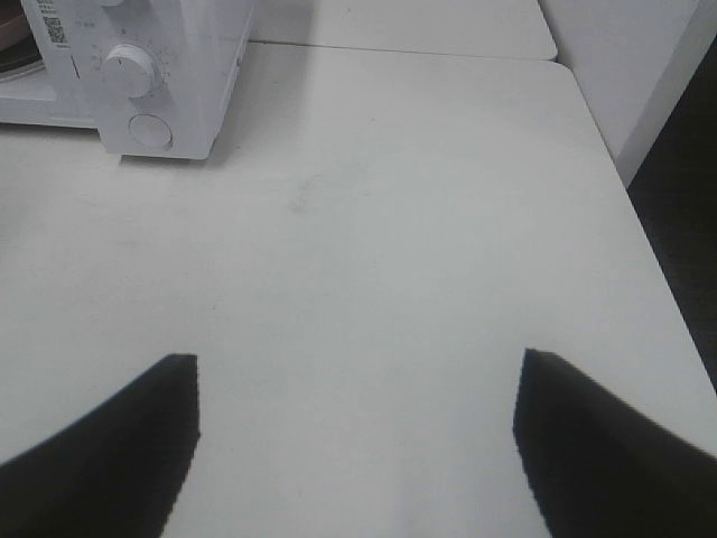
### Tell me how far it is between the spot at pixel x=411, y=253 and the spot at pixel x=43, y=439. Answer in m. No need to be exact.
Around 0.30 metres.

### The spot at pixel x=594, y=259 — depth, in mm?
I'd say 484 millimetres.

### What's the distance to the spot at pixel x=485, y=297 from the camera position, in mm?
The depth is 448 millimetres.

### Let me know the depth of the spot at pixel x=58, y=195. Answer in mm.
I'd say 499 millimetres.

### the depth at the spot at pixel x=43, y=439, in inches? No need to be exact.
It's roughly 14 inches from the lens.

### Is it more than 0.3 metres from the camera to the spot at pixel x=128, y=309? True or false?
True.

